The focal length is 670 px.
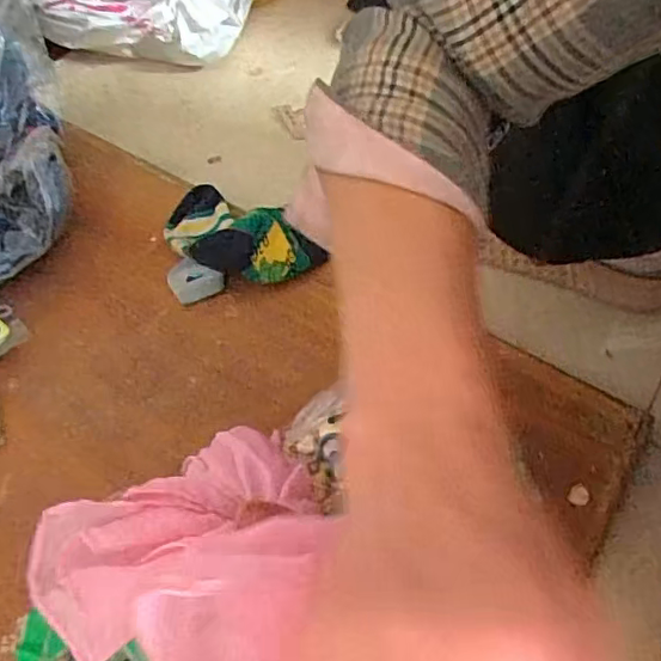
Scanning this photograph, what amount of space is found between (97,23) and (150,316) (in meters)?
0.381

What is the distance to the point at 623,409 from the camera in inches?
21.44

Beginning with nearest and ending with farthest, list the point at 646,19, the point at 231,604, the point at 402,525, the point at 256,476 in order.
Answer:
1. the point at 402,525
2. the point at 231,604
3. the point at 646,19
4. the point at 256,476

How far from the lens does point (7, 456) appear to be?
1.782 feet

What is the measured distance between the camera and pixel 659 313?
61.4cm

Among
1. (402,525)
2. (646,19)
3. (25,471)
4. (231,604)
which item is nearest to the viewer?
(402,525)

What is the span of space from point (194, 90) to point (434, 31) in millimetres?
550

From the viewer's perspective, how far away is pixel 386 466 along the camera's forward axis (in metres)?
0.207

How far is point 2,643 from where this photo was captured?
0.488m

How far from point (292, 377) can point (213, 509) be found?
0.822ft

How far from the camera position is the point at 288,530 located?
0.252 metres

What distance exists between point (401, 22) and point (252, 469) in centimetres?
23.3

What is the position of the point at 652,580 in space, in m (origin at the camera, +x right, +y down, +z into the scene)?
(0.243, 0.188, 0.508)

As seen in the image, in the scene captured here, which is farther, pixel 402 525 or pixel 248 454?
pixel 248 454

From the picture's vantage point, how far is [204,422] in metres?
0.555

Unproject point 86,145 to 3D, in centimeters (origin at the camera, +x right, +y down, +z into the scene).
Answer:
(-24.0, -18.2, 66.3)

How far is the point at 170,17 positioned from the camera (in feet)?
2.408

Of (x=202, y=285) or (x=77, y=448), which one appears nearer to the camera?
(x=77, y=448)

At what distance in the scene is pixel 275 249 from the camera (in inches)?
23.12

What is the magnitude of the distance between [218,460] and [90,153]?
39.8cm

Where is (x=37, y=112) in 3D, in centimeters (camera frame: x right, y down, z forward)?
(-27.9, -20.8, 64.2)

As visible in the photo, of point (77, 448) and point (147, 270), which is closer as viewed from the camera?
point (77, 448)
